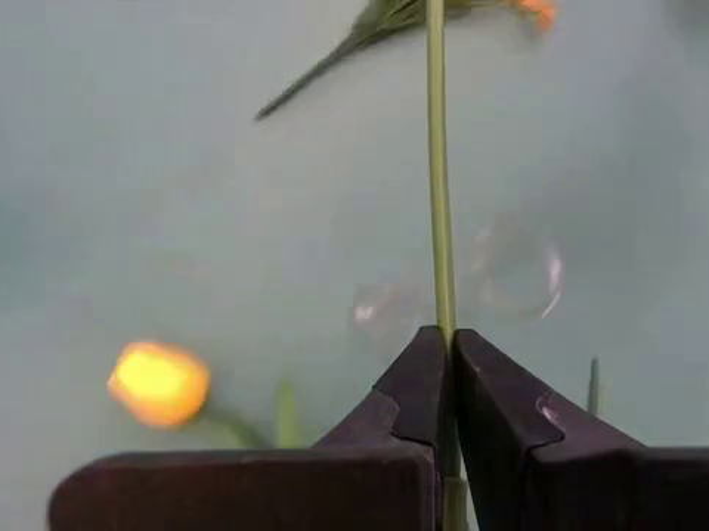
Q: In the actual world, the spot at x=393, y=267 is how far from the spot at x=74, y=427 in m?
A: It's about 0.202 m.
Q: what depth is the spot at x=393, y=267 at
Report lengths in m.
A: Estimated at 0.335 m.
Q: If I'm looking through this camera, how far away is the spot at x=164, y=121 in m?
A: 0.307 m.
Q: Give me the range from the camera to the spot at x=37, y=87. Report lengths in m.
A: Close to 0.288 m.
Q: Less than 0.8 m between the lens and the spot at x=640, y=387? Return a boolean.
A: True
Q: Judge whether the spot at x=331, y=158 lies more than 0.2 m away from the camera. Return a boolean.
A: True
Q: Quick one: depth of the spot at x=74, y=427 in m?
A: 0.251 m or so.
